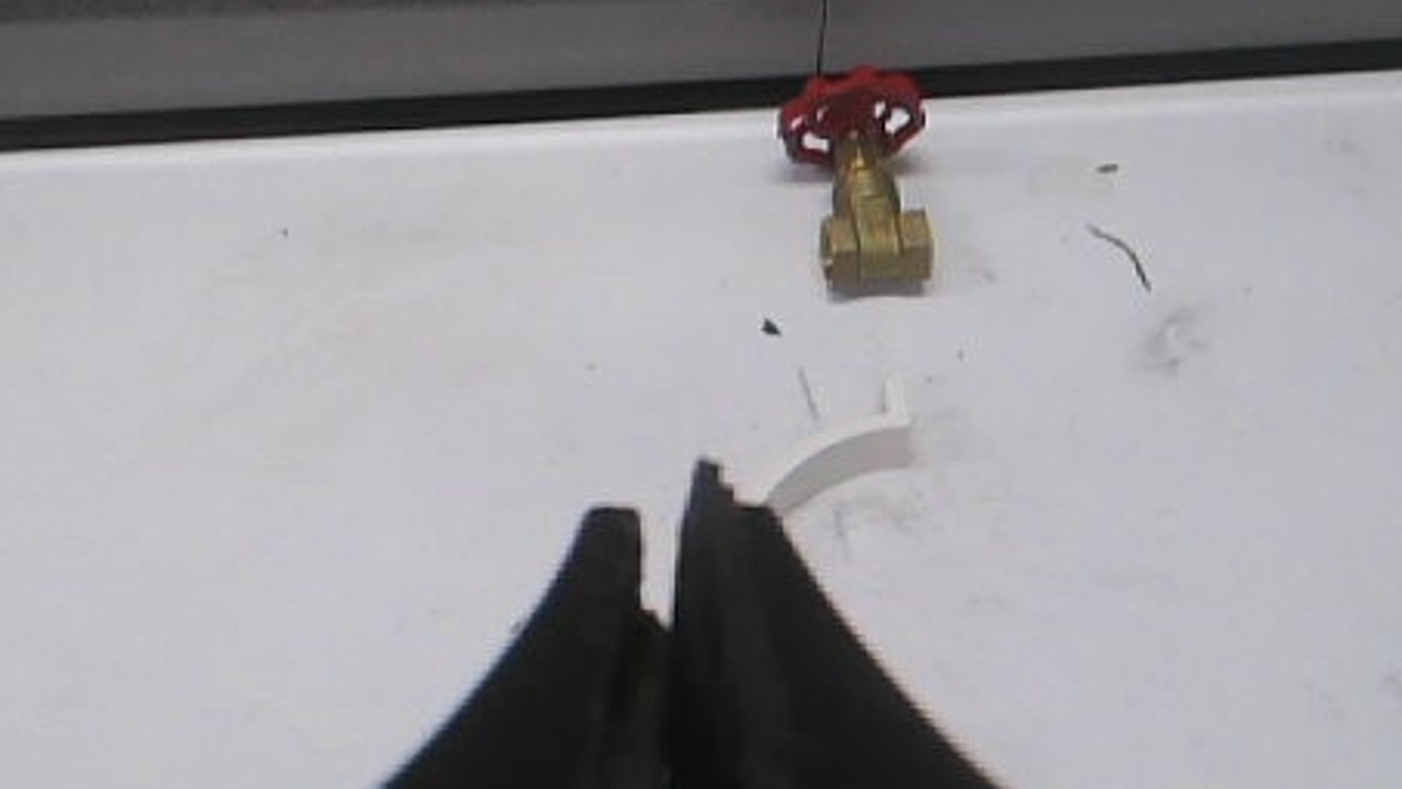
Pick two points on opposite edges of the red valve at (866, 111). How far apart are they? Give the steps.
Real span ≈ 4.8 cm
Endpoints: (782, 126), (920, 103)
Span in the image = sqrt((920 - 782)^2 + (126 - 103)^2) = 140 px
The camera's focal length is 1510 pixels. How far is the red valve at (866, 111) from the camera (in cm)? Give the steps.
Distance from the camera = focal length * real span / span in the image = 1510 * 4.8 / 140 = 51.8 cm
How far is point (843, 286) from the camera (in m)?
0.505
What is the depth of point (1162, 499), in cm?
44.5
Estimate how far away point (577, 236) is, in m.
0.524
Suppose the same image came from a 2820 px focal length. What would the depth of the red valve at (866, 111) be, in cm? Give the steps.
Distance from the camera = focal length * real span / span in the image = 2820 * 4.8 / 140 = 96.7 cm
